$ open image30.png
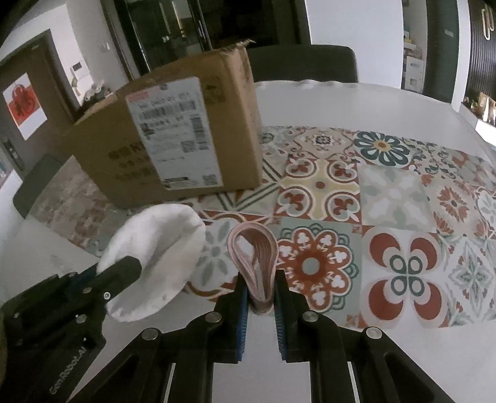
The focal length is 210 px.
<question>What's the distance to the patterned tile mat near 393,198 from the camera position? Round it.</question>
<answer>19 cm</answer>
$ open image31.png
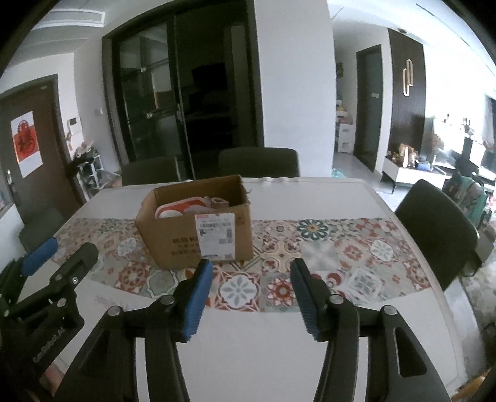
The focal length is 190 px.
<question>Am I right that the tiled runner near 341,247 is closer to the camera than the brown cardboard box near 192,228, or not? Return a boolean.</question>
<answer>False</answer>
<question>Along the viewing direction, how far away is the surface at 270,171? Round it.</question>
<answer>82 cm</answer>
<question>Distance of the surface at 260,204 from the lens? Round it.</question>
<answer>64 cm</answer>
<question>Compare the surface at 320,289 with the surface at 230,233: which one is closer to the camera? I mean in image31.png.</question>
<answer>The surface at 320,289</answer>
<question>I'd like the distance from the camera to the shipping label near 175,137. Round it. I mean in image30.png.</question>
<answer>19 cm</answer>
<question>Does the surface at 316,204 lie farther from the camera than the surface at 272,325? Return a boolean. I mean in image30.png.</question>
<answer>True</answer>
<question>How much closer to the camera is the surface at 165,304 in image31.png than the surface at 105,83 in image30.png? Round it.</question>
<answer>147 cm</answer>
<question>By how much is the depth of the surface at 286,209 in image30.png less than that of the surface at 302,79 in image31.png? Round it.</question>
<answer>96 cm</answer>
